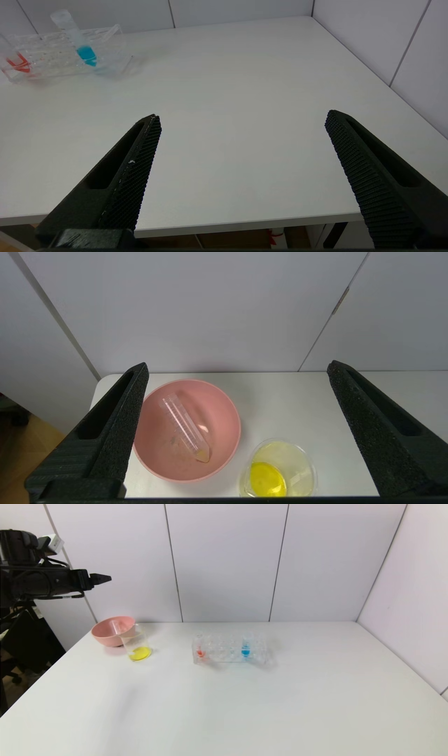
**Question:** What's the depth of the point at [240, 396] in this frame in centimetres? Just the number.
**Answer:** 43.3

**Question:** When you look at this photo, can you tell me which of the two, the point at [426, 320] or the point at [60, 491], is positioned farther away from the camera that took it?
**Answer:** point at [426, 320]

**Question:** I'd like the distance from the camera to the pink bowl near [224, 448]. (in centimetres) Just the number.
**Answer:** 33.6

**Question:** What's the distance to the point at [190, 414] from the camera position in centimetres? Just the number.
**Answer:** 38.7

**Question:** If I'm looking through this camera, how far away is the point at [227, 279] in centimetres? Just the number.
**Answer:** 27.9

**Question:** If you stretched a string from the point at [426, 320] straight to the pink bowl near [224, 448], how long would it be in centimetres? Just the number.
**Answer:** 39.0

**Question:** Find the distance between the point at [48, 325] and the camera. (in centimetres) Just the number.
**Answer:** 32.6

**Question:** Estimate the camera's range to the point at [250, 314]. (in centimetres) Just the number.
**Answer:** 32.9

